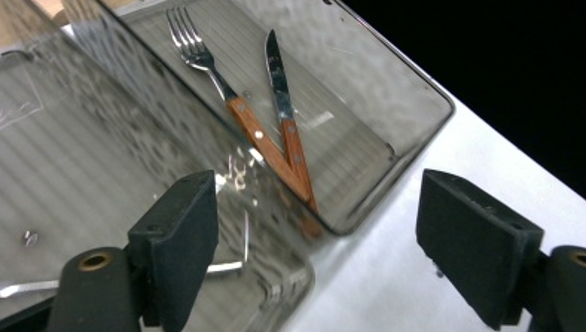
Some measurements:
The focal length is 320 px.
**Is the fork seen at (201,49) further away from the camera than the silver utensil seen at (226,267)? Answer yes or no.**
Yes

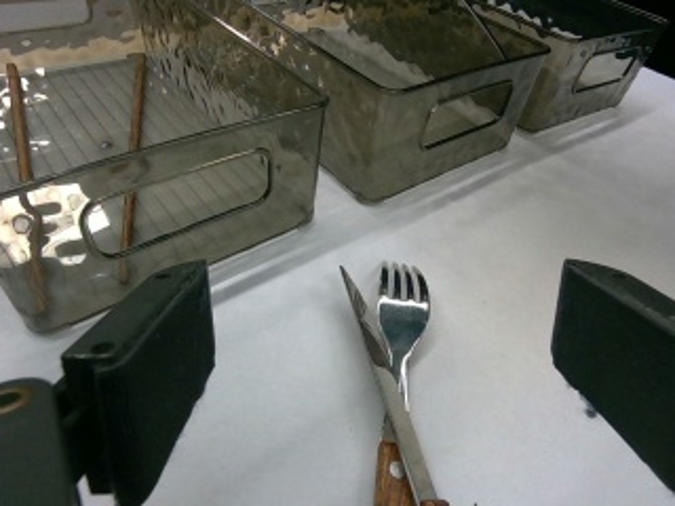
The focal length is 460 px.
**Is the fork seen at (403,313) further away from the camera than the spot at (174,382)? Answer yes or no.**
Yes

